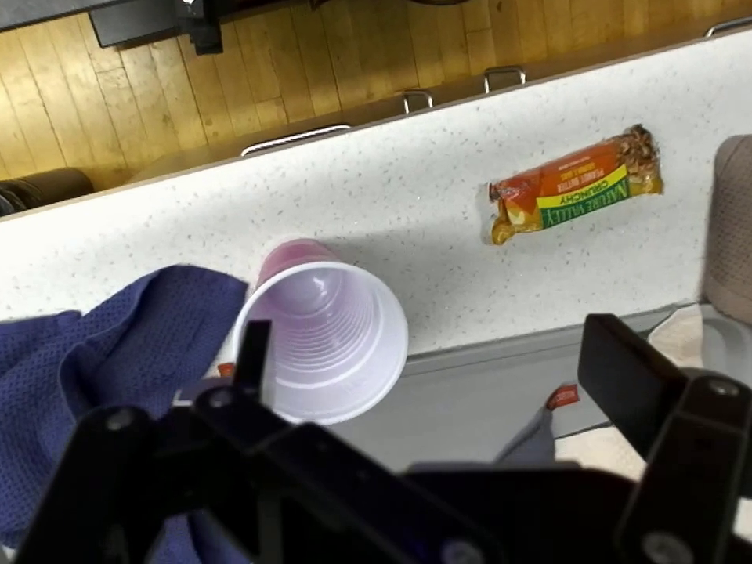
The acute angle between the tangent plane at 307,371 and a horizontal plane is 79°.
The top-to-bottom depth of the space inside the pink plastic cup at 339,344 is 11.5 centimeters.
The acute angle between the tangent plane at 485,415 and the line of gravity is 90°.
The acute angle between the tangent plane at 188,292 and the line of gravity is 83°.
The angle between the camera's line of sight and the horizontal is 68°.
